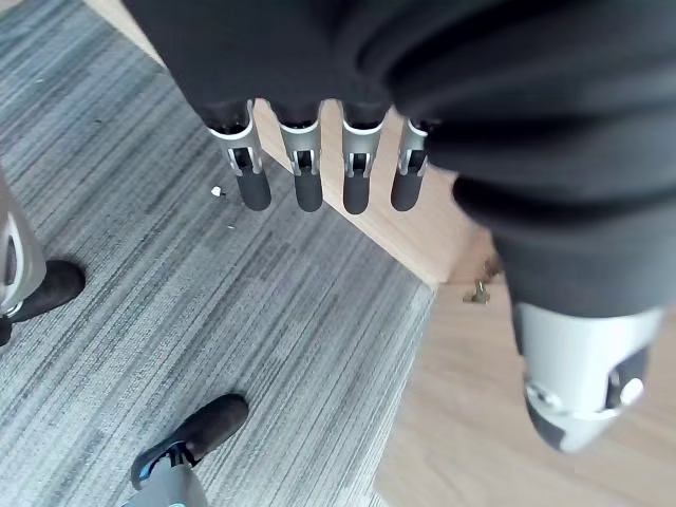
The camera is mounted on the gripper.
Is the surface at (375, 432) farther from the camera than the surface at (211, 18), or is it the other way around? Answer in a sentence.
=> That's the surface at (375, 432).
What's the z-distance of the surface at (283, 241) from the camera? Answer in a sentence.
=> That's 0.612 m.
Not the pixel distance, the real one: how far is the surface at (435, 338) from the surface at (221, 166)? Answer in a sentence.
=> They're about 0.521 m apart.
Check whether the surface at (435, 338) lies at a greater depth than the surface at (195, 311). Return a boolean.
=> True
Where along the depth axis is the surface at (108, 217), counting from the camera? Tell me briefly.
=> About 0.502 m from the camera.
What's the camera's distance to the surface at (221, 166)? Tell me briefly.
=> Maybe 0.575 m.
